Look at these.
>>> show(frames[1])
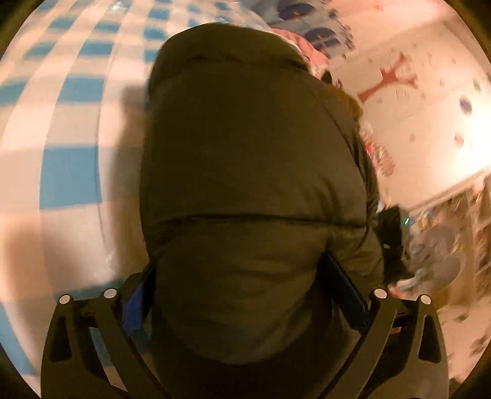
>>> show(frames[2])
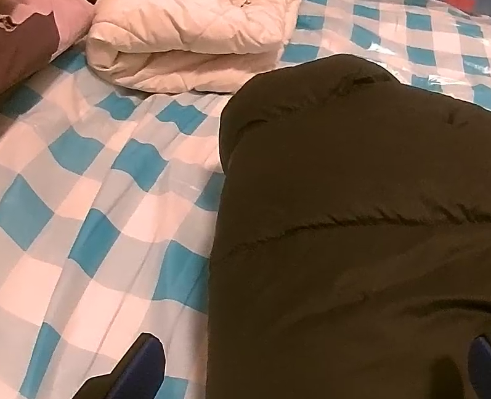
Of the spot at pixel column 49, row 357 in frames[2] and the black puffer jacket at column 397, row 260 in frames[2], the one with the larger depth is the spot at pixel column 49, row 357 in frames[2].
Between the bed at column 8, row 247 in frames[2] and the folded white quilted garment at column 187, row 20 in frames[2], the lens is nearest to the bed.
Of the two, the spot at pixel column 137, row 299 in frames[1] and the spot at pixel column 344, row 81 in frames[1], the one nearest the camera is the spot at pixel column 137, row 299 in frames[1].
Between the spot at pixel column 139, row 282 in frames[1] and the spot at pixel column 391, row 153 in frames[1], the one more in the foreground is the spot at pixel column 139, row 282 in frames[1].
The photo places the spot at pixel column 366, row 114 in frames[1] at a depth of 1161 millimeters.
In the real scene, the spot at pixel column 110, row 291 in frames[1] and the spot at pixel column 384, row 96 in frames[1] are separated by 1744 millimeters, point to point.
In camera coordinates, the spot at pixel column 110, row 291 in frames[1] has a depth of 64 millimeters.
